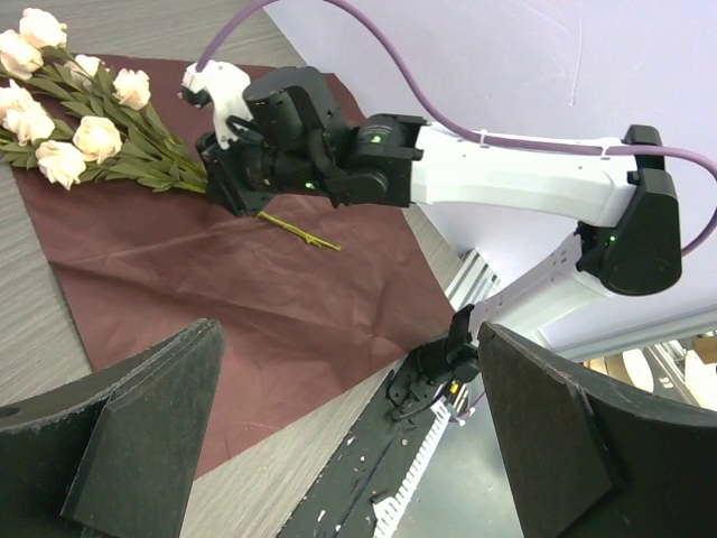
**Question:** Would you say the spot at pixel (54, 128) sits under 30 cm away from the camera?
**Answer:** No

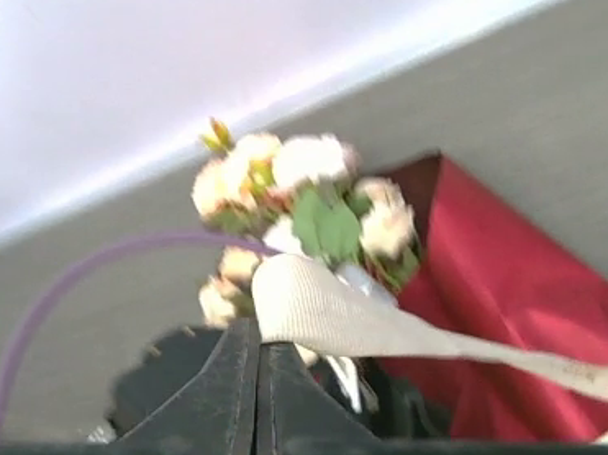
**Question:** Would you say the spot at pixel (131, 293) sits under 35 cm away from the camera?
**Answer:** No

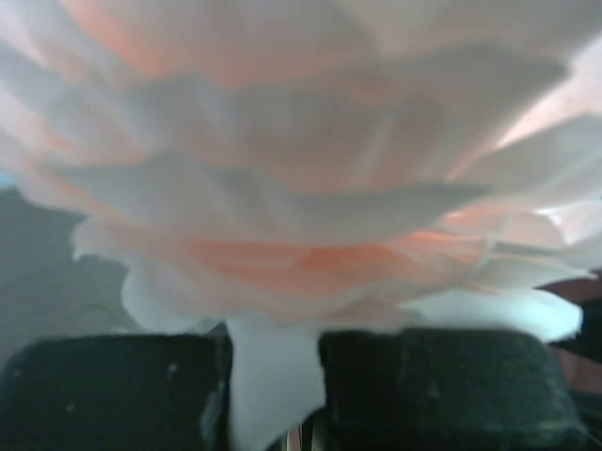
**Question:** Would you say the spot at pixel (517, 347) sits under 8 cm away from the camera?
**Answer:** Yes

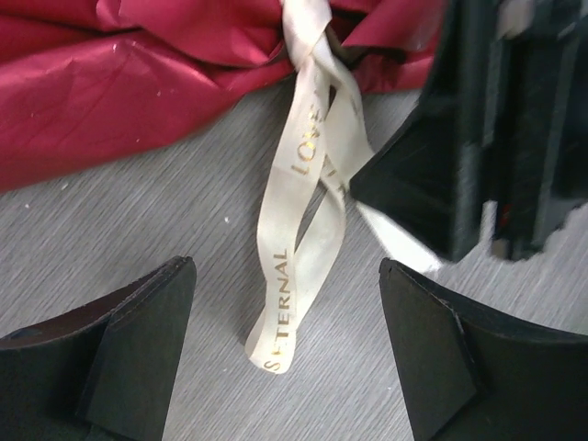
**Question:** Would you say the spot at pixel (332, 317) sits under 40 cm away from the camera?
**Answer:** Yes

